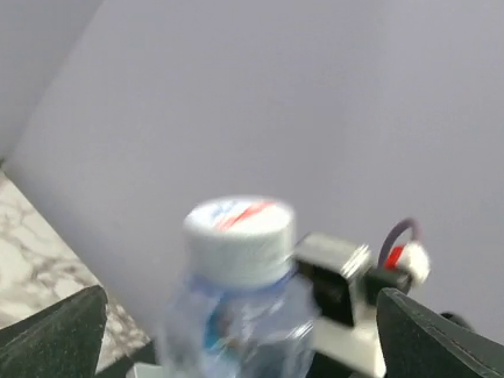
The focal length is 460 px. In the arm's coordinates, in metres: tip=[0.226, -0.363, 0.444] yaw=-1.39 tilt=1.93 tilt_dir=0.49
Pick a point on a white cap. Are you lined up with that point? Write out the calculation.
White cap: at (238, 236)
Where the gripper would land if lowered vertically: (240, 299)
Error right in the picture ≈ -0.016 m
Error up in the picture ≈ -0.008 m, after correcting for the viewing angle (in raw pixels, the point is above the landing spot)
Picture right, in the arm's axes = (cos(yaw), sin(yaw)) = (cos(-1.39), sin(-1.39)) = (0.180, -0.984)
Picture up, in the arm's axes = (-sin(yaw), cos(yaw)) = (0.984, 0.180)
Move = error right × picture right + error up × picture up = -0.016 × (0.180, -0.984) + (-0.008) × (0.984, 0.180) = (-0.011, 0.014) m
Target = tip + move = (0.226, -0.363) + (-0.011, 0.014) = (0.215, -0.349) m
Distance to move = √((-0.011)² + 0.014²) = 0.018 m
Lined up (within 0.02 m)? 0.018 < 0.02, so yes
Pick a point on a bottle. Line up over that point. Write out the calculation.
Bottle: at (232, 341)
Where the gripper would land if lowered vertically: (240, 299)
Error right in the picture ≈ 0.002 m
Error up in the picture ≈ -0.018 m
Picture right, in the arm's axes = (cos(yaw), sin(yaw)) = (cos(-1.39), sin(-1.39)) = (0.180, -0.984)
Picture up, in the arm's axes = (-sin(yaw), cos(yaw)) = (0.984, 0.180)
Move = error right × picture right + error up × picture up = 0.002 × (0.180, -0.984) + (-0.018) × (0.984, 0.180) = (-0.017, -0.005) m
Target = tip + move = (0.226, -0.363) + (-0.017, -0.005) = (0.209, -0.368) m
Distance to move = √((-0.017)² + (-0.005)²) = 0.018 m
Lined up already (within 0.02 m)? 0.018 < 0.02, so yes
